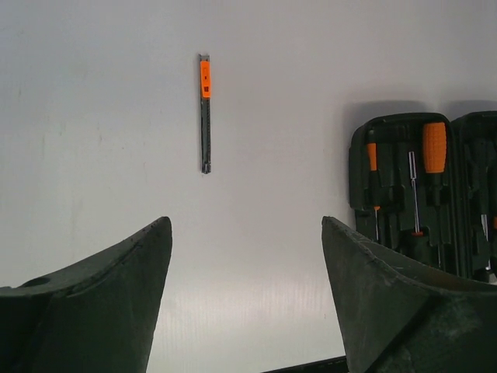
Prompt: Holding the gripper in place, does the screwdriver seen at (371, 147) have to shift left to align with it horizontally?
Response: yes

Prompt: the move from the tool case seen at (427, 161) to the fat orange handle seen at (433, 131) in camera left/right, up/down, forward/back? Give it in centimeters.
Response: 0.3 cm right; 3.6 cm up; 0.8 cm back

